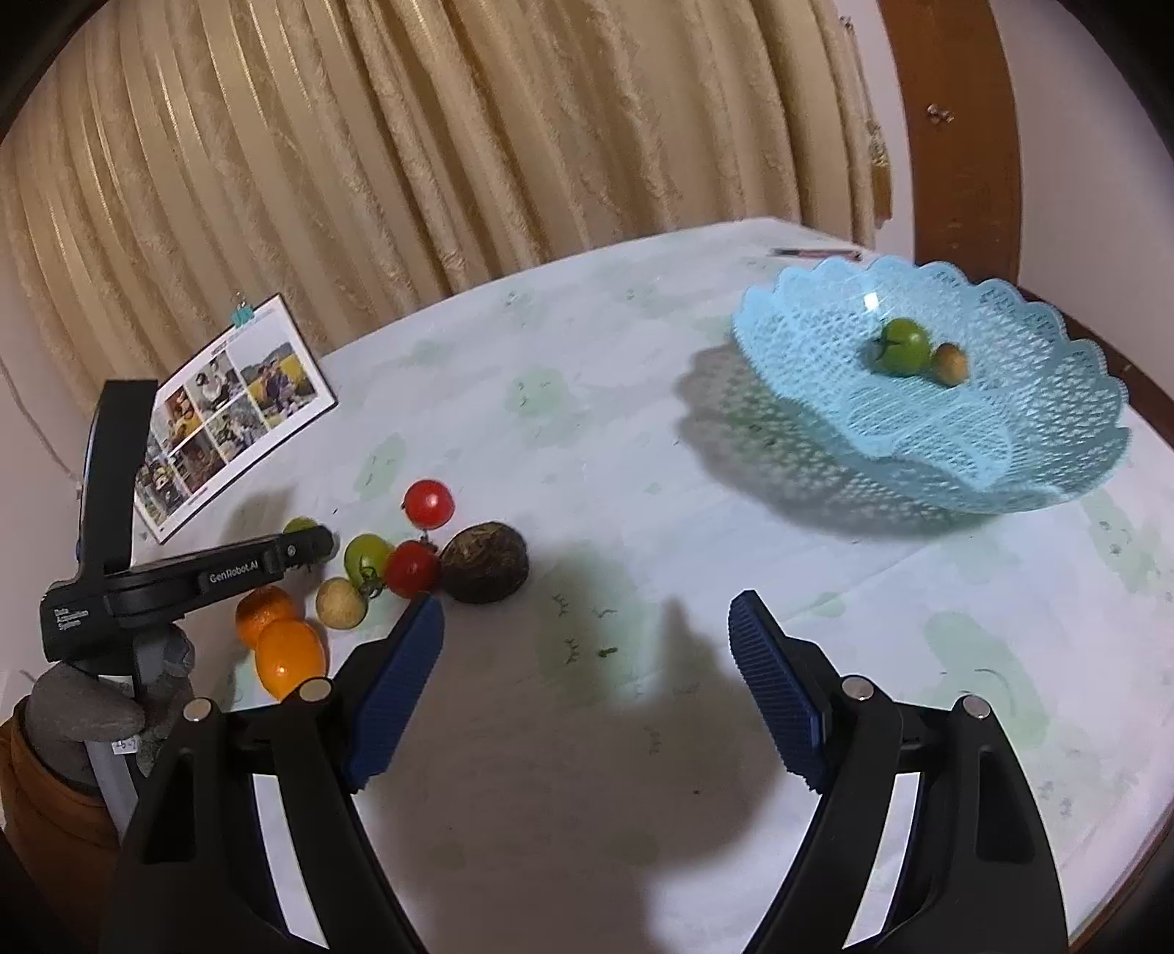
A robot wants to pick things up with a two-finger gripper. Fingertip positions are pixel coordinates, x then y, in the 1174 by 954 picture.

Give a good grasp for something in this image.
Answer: [[431, 621], [554, 533]]

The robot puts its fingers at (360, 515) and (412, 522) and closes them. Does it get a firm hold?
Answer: No

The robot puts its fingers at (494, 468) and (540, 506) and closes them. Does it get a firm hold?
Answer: No

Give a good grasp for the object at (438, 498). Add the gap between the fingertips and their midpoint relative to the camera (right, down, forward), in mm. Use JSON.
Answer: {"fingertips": [[404, 540], [467, 489]], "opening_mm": 45, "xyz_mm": [-79, 18, 236]}

